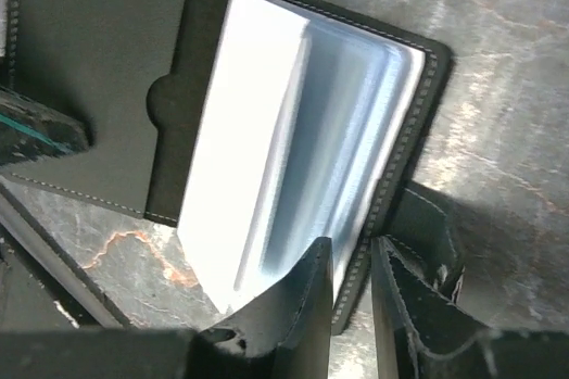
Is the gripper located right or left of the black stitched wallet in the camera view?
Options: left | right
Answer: right
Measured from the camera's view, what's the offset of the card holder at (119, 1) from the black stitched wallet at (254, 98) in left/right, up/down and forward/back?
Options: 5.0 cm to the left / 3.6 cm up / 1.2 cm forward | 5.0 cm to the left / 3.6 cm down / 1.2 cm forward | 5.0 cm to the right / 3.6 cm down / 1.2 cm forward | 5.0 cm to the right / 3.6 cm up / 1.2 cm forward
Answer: 5.0 cm to the left / 3.6 cm up / 1.2 cm forward
